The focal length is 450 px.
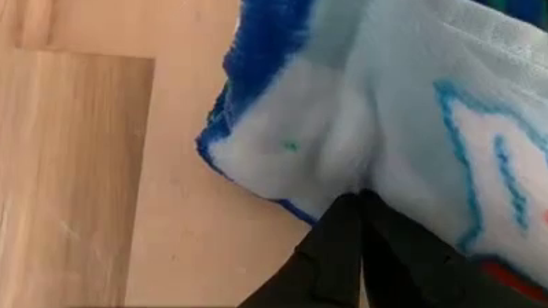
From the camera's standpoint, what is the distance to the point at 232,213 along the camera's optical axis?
0.123 metres

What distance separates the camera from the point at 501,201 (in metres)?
0.098

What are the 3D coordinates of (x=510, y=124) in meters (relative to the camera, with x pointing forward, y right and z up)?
(0.100, 0.056, 0.007)

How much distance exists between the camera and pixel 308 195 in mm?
114

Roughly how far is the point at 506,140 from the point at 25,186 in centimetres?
12.7

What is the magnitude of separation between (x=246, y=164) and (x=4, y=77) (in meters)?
0.076

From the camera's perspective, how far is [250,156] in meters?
0.115

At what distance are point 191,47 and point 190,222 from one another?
0.161 ft

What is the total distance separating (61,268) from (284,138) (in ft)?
0.232

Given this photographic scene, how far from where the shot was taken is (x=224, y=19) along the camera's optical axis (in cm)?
12.8

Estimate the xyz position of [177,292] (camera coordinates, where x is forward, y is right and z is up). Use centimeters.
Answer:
(12.3, -2.5, -3.7)

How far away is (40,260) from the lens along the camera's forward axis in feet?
0.420

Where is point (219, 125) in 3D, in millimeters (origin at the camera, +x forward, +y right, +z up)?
(117, -14, 7)

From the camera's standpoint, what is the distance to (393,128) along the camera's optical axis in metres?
0.106

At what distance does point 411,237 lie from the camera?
0.254 feet

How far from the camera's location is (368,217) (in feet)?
0.287

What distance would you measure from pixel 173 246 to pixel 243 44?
0.187 ft
